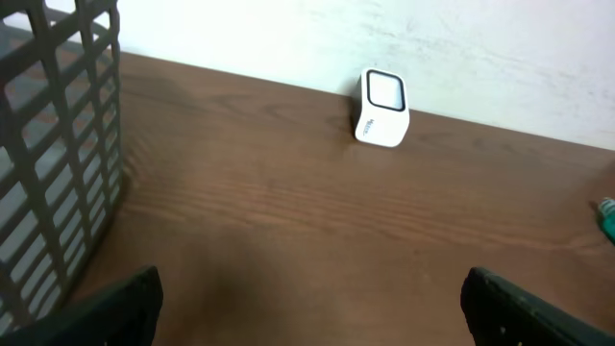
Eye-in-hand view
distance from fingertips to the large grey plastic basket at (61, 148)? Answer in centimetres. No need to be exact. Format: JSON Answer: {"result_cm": 19}
